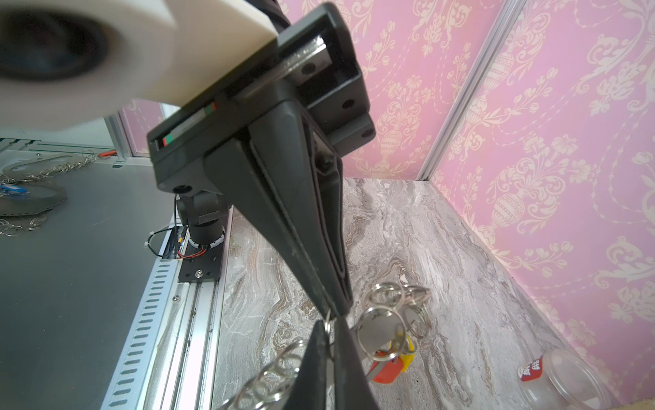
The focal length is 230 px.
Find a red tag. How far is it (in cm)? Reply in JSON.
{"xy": [530, 372], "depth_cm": 40.4}
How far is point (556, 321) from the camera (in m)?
0.544
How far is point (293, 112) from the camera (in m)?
0.085
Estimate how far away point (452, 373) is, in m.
0.410
